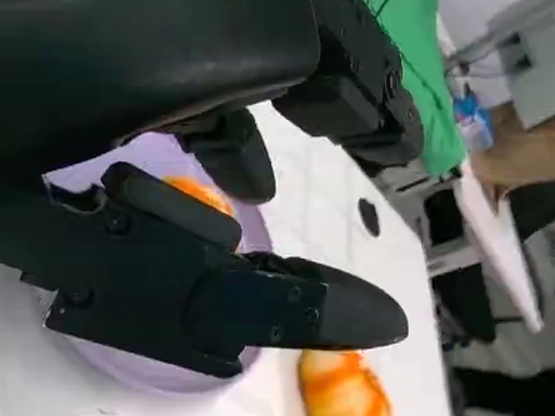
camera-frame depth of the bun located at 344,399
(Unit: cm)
39.0 cm.
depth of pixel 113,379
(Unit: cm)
27.5 cm.
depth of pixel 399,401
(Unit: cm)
53.9 cm.
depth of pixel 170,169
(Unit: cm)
36.7 cm.
